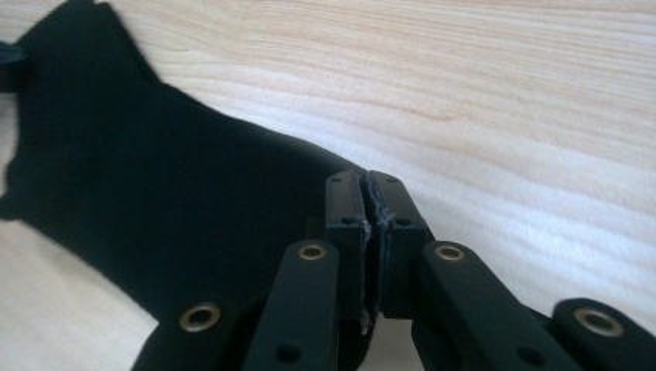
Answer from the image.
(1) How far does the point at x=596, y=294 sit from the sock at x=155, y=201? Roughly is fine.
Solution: 0.19 m.
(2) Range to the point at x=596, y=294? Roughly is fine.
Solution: 0.12 m.
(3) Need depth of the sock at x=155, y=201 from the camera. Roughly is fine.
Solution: 0.16 m.
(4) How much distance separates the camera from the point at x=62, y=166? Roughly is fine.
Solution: 0.17 m.
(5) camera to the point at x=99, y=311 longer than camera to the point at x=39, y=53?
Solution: Nope.
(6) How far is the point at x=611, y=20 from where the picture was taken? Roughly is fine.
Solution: 0.16 m.
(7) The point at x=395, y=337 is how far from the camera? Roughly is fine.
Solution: 0.12 m.
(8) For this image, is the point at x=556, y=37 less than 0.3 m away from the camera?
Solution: Yep.
